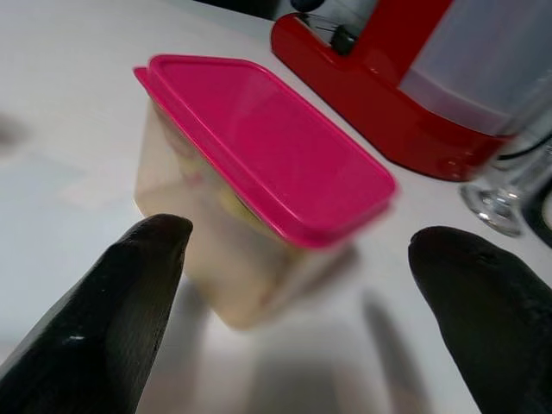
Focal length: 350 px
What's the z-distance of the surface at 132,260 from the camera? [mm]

Depth: 70 mm.

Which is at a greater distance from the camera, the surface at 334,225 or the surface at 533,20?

It would be the surface at 533,20.

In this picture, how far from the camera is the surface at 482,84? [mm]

About 274 mm from the camera.

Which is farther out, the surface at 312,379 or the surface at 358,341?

The surface at 358,341, it's more distant.

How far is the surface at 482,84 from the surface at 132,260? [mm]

299 mm

